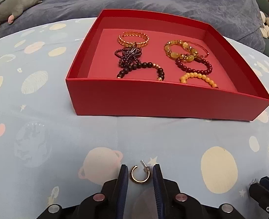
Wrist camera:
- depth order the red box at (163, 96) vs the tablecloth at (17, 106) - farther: The tablecloth
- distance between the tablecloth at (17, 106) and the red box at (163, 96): 7.1 inches
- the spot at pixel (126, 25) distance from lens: 11.5 inches
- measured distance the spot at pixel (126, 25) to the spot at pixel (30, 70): 8.2 inches
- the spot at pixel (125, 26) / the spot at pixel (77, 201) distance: 12.6 inches
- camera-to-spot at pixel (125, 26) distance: 11.6 inches
